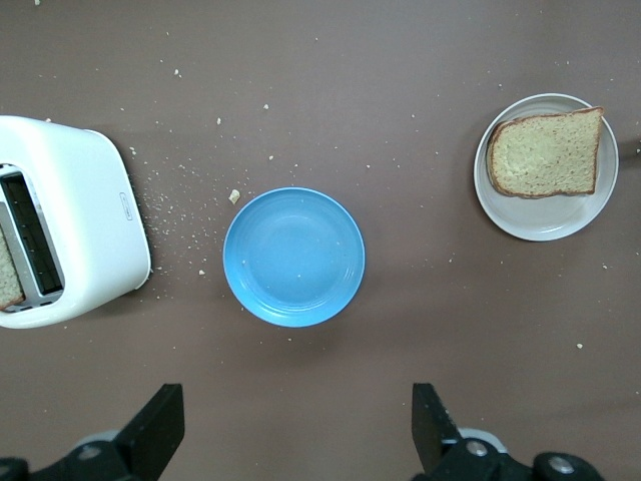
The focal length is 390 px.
Should a hand pushing the white toaster toward the gripper rest on its right side, camera's view?

no

If this photo were flipped horizontally, which side would the white toaster be on, right or left?

right

